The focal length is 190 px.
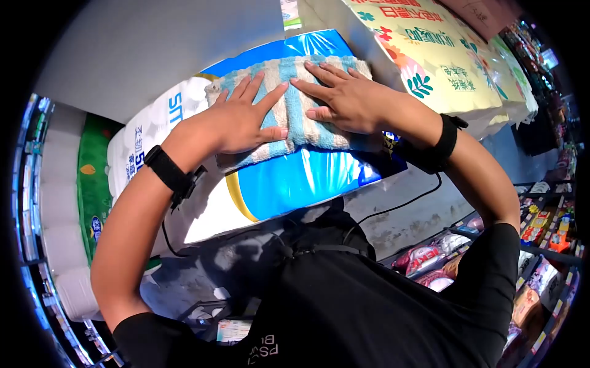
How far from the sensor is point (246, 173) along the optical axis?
0.906 ft

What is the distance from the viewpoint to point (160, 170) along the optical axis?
0.15 metres

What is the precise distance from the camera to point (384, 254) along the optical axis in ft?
4.49

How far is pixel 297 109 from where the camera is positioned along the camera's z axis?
245 millimetres

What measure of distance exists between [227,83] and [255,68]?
0.184 ft

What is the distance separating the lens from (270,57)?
0.910 feet

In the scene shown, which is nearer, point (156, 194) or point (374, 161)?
point (156, 194)

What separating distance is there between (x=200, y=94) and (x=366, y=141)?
304 mm

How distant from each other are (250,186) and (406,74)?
0.29m

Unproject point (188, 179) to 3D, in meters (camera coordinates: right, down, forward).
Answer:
(-0.123, -0.020, 0.179)

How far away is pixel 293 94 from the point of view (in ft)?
0.82

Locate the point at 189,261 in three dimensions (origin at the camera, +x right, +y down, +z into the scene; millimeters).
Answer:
(-1045, 607, 1480)

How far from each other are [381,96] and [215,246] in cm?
157.5

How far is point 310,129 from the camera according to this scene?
236 mm

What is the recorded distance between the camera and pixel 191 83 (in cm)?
27.8

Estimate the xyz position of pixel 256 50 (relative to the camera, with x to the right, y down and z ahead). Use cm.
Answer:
(-8.6, -28.4, 27.6)

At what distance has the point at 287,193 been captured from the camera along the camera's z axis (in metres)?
0.28

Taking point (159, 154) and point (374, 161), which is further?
point (374, 161)

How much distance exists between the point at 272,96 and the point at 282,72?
0.06 meters

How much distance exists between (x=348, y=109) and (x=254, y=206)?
189 millimetres
